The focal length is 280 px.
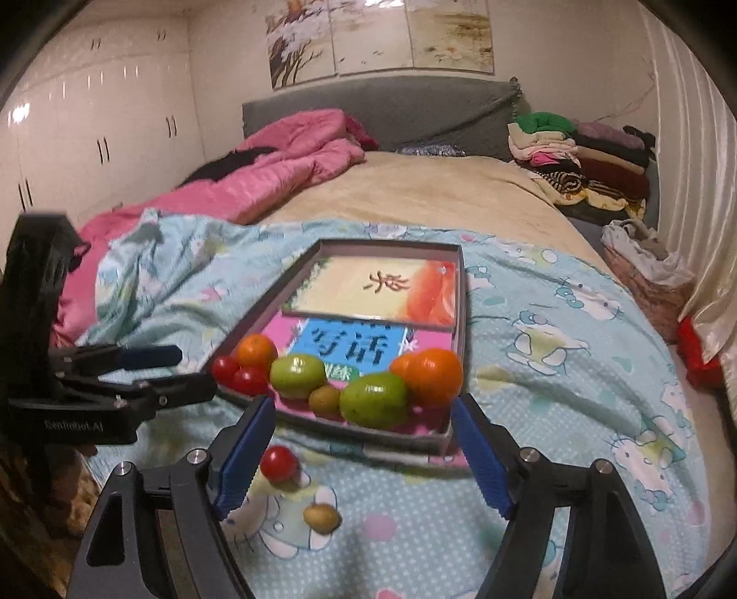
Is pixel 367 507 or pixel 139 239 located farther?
pixel 139 239

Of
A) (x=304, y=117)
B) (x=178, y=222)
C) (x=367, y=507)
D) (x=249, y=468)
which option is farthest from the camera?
(x=304, y=117)

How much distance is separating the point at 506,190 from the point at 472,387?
792 mm

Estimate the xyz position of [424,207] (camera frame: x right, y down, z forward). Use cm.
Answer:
(14.3, -28.1, 63.6)

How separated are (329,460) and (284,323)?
17.9 cm

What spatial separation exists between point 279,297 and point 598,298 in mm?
434

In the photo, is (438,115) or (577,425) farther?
(438,115)

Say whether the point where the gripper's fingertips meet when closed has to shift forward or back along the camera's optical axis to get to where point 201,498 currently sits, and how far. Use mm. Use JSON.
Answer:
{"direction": "back", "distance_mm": 74}

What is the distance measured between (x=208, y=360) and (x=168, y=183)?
266.9 centimetres

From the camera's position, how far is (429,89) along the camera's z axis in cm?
139.5

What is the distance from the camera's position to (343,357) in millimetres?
272

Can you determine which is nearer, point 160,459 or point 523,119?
point 160,459

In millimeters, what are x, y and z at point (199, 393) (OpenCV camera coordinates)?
(-97, 41, 141)

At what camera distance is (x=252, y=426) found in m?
0.092

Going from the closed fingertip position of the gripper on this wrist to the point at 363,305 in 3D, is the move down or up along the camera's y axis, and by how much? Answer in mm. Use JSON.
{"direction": "up", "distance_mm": 56}

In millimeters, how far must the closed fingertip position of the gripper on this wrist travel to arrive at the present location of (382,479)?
93

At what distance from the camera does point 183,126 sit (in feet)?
5.903

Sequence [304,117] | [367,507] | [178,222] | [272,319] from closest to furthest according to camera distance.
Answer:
[367,507], [272,319], [178,222], [304,117]

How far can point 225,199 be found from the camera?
1.969 ft

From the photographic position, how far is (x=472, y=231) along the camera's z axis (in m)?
0.468

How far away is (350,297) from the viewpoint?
0.335 metres

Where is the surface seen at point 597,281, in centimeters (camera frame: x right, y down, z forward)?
(35.7, -6.3, 32.5)

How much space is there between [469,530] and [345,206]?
67.2 centimetres

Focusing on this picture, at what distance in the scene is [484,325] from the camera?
11.22 inches

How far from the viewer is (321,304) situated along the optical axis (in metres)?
0.331

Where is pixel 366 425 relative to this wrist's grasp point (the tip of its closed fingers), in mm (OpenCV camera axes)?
(-1, 35, 59)

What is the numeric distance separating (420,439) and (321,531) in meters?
0.095
